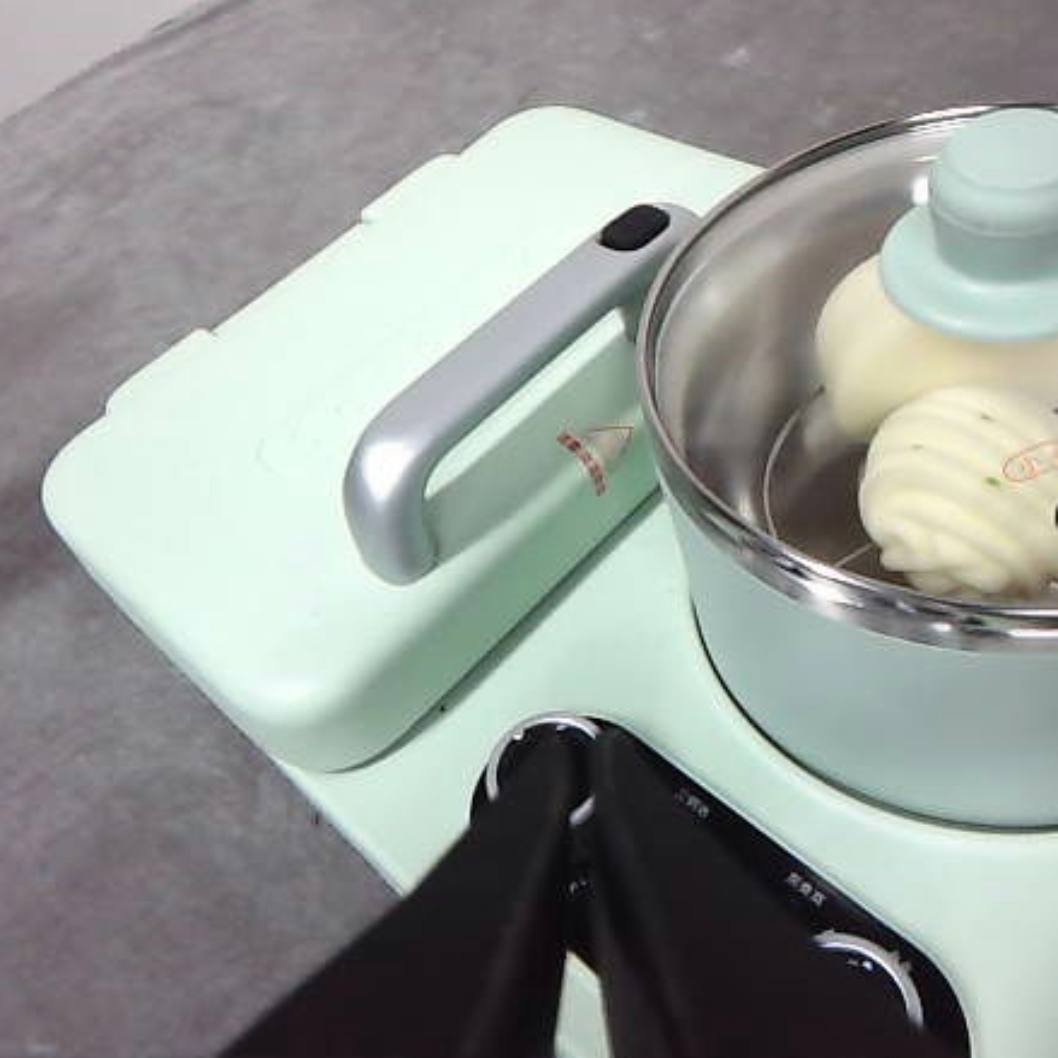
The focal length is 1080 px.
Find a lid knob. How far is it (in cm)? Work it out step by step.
Pixel: (1015, 251)
Opposite edges: (960, 131), (1035, 335)
Span in the image = √((1035 − 960)² + (335 − 131)²) = 217 px
Actual span ≈ 4.2 cm
Distance from the camera = focal length × actual span / span in the image = 1080 × 4.2 / 217 = 20.9 cm
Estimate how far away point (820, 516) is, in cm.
29.1
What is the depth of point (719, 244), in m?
0.28
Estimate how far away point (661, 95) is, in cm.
59.9
